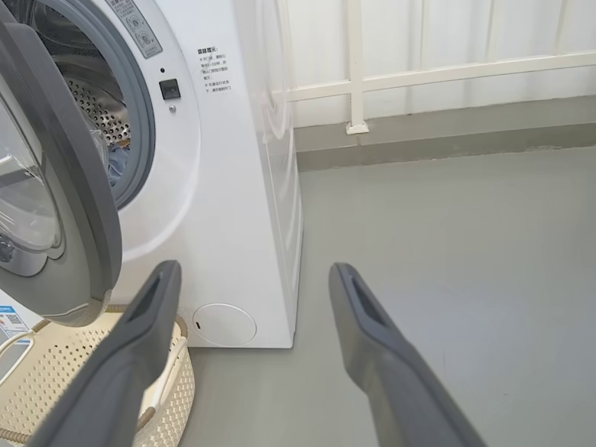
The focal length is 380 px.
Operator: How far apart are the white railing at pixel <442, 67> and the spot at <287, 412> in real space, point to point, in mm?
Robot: 1039
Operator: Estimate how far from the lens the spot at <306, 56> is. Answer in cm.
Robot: 111.7
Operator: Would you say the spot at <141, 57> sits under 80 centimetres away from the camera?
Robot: yep
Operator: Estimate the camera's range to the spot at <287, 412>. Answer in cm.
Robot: 54.1
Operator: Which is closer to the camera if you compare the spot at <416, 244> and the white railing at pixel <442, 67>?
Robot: spot at <416, 244>
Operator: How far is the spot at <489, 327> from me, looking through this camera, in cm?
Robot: 64.1
